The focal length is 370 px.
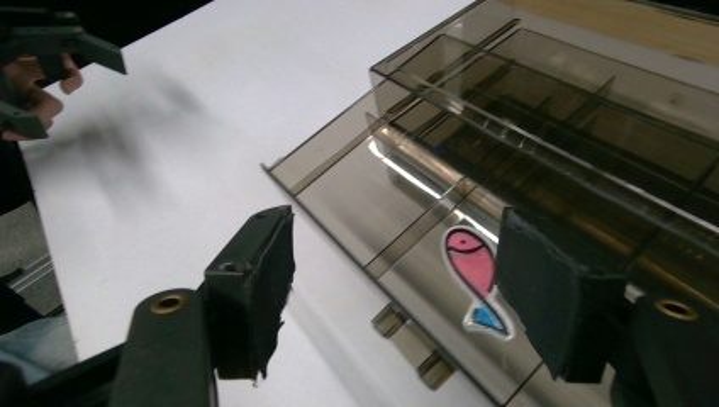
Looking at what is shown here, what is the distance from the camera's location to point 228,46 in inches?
18.61

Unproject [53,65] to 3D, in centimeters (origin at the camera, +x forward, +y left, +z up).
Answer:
(33.7, 28.1, 12.9)

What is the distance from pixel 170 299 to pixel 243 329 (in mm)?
15

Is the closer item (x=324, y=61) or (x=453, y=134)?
(x=453, y=134)

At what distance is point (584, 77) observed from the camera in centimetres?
24.3

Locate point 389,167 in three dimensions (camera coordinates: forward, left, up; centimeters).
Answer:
(27.7, -2.3, 2.8)

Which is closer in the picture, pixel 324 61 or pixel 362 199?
pixel 362 199

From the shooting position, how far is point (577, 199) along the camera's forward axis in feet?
0.481

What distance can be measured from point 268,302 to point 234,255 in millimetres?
13

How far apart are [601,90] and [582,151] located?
4.2cm

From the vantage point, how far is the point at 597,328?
0.224 feet

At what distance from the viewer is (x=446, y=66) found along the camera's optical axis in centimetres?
23.1

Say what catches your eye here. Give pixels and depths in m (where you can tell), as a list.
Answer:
- pink-and-blue fish sticker [475, 275]: 0.154 m
- hinged lid [399, 221]

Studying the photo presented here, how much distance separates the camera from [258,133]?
1.178 ft

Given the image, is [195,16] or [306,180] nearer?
[306,180]

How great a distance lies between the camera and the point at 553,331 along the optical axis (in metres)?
0.074

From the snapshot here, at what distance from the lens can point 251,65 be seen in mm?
435

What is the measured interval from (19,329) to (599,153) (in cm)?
60.0
